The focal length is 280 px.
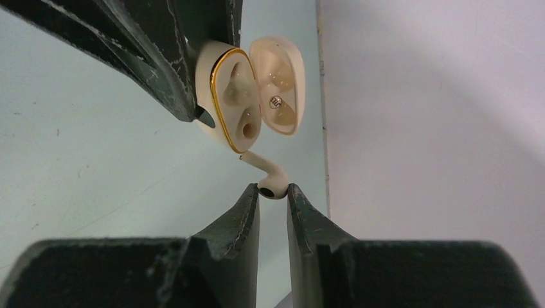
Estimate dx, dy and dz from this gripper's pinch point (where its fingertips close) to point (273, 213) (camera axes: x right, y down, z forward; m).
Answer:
(-0.002, 0.108, 0.441)

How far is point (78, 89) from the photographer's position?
1.002ft

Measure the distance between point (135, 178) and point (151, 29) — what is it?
1.141 ft

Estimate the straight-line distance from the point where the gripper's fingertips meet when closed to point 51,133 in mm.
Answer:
289

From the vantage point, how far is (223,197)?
1.594ft

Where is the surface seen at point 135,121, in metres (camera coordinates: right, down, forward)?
(-0.180, -0.044, 0.356)

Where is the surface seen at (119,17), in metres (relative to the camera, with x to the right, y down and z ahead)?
(-0.035, -0.031, 0.062)

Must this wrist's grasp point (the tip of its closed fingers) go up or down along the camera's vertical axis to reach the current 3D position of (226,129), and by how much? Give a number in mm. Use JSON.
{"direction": "up", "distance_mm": 28}

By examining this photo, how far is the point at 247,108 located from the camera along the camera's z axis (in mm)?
117

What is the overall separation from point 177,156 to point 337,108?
36.9 centimetres

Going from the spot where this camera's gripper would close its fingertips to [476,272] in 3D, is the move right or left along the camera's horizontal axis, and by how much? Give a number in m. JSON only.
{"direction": "right", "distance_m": 0.024}

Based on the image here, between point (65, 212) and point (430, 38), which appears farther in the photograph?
point (430, 38)

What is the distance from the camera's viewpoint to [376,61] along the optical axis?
51.4 centimetres

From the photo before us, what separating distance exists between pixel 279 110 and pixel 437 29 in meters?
0.427

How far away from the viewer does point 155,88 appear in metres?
0.108

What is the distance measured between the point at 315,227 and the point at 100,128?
1.103ft

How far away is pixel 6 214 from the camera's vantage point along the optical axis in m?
0.290

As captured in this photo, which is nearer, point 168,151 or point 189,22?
point 189,22

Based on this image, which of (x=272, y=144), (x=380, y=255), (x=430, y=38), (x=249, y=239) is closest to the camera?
(x=380, y=255)

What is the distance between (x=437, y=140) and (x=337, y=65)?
0.244 m

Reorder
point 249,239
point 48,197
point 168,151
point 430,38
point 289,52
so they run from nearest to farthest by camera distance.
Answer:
point 249,239 < point 289,52 < point 48,197 < point 168,151 < point 430,38

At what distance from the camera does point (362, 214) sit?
2.254 feet

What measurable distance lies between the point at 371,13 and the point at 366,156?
0.933ft

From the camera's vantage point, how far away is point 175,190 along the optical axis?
0.419 meters

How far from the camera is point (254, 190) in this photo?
12.5cm

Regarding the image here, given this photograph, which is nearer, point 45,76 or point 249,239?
point 249,239

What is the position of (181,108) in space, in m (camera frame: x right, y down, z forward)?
(-0.037, -0.019, 0.111)
